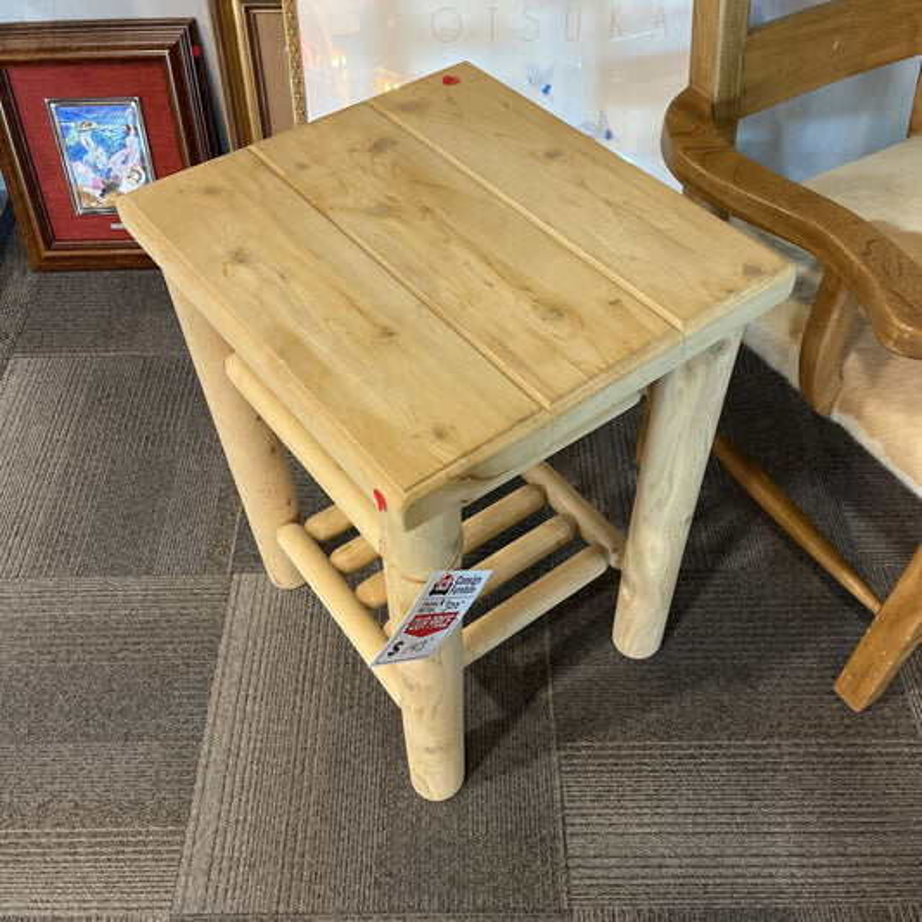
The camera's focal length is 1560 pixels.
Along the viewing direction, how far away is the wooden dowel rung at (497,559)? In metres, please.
1.9 m.
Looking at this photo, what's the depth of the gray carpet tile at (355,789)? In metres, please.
1.9 m.
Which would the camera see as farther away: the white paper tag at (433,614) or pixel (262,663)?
Pixel (262,663).
